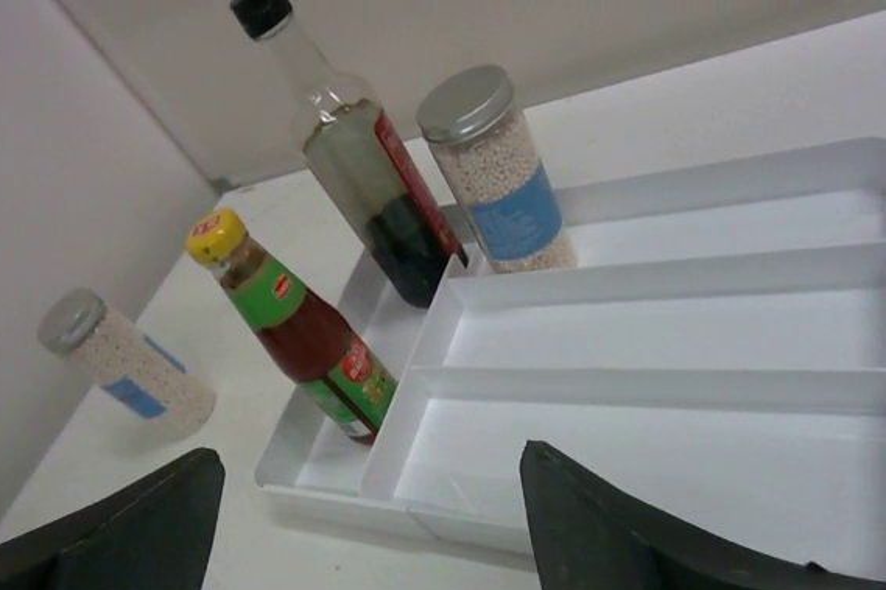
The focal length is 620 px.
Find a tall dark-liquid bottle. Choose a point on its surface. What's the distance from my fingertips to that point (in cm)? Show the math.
Where the fingertips would meet: pixel (370, 459), depth: about 14.9 cm
Tall dark-liquid bottle: pixel (354, 151), depth: about 39.6 cm
Forward = object depth - fingertip depth = 39.6 - 14.9 = 24.7 cm
Right of the fingertips: about -1.9 cm
Down from the fingertips: about -16.7 cm
Straight-line distance = sqrt(forward^2 + right^2 + down^2) = sqrt(24.7^2 + (-1.9)^2 + (-16.7)^2) = 29.9 cm
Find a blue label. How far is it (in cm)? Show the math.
Location: (517, 224)
Opposite edges: (483, 240), (555, 198)
Span in the image = sqrt((555 - 483)^2 + (240 - 198)^2) = 83 px
True span: about 5.3 cm
Depth = focal length * true span / span in the image = 620 * 5.3 / 83 = 39.6 cm
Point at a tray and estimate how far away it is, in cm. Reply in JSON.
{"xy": [718, 323], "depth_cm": 35.8}
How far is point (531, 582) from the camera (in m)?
0.33
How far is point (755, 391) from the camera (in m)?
0.31
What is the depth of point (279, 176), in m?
0.88
